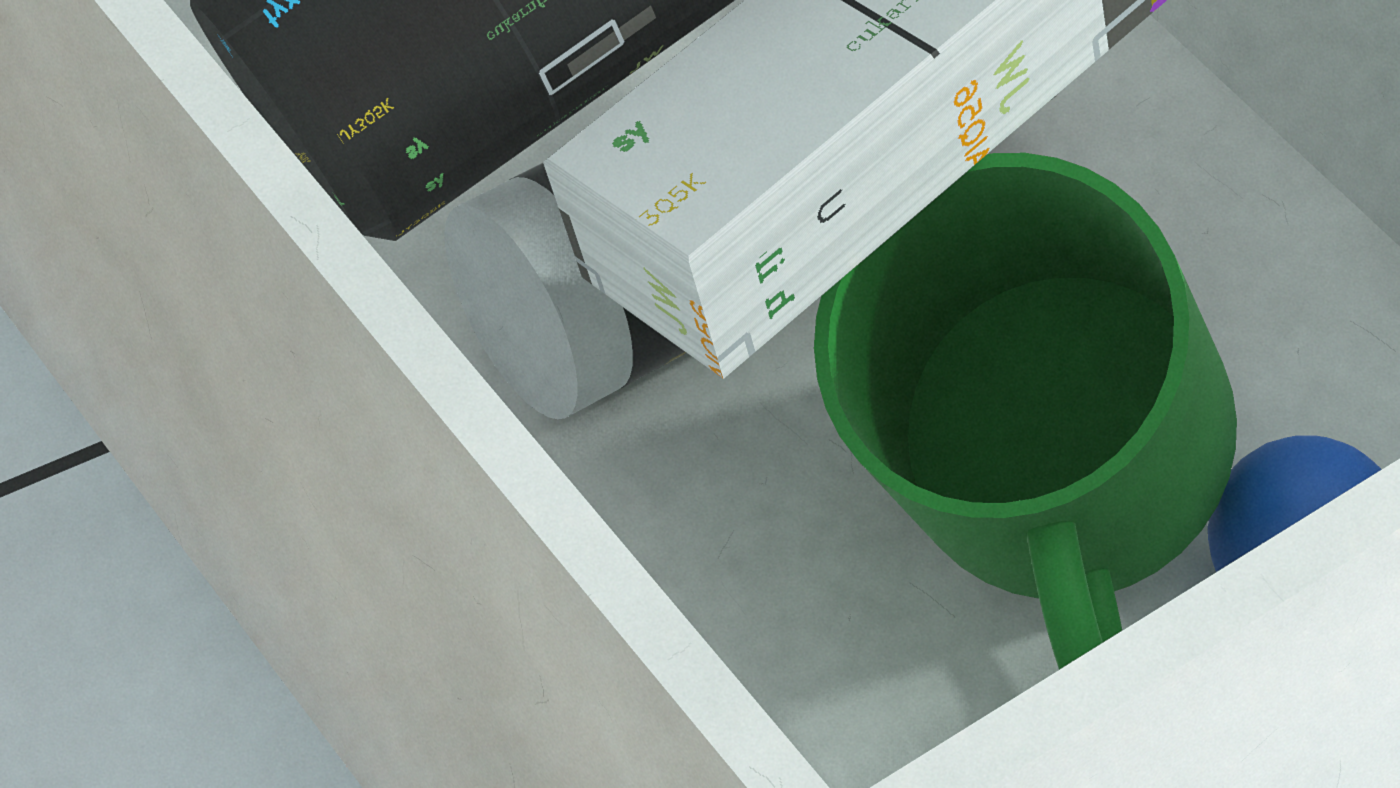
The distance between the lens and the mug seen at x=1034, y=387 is 730 mm.
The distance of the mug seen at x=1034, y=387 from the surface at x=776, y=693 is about 90 mm.
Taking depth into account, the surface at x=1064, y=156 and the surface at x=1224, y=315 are 61 mm apart.
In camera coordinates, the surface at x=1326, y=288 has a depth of 792 mm.
